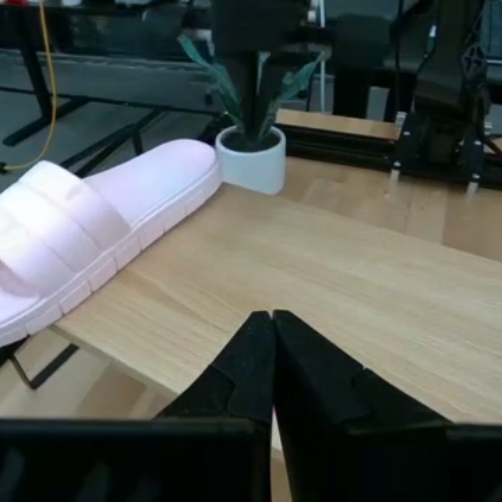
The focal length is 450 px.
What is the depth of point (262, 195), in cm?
40.1
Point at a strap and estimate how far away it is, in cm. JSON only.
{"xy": [48, 179], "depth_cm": 30.5}
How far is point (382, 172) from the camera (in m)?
0.711
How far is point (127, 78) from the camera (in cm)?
381.2
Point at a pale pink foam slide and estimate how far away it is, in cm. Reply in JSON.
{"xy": [66, 227], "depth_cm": 29.0}
